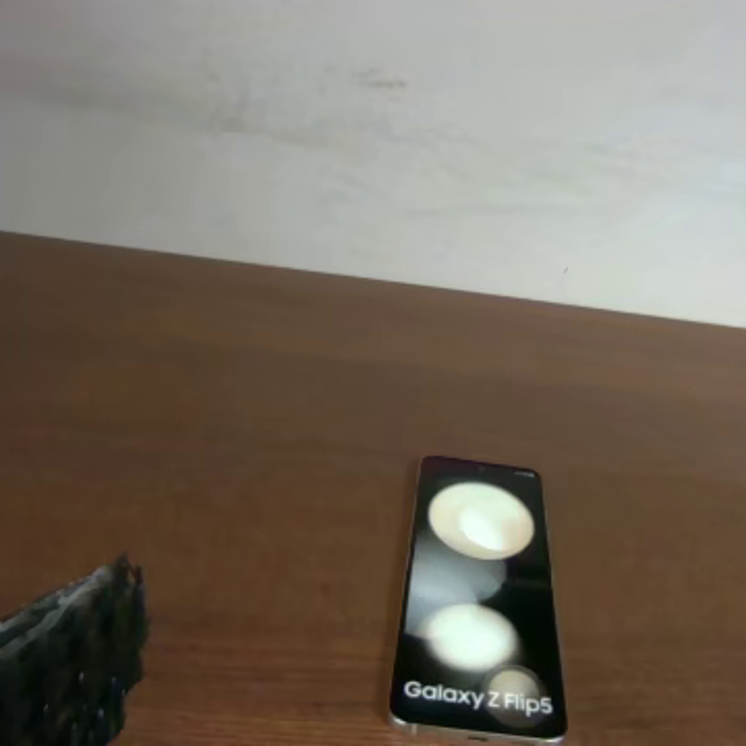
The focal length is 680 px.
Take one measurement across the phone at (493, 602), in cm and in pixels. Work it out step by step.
Physical size ≈ 6.9 cm
Endpoints: (405, 591), (553, 610)
Size in pixels = √((553 − 405)² + (610 − 591)²) = 149 px
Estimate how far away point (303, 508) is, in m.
0.351
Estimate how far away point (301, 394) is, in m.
0.440
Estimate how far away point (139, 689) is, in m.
0.253
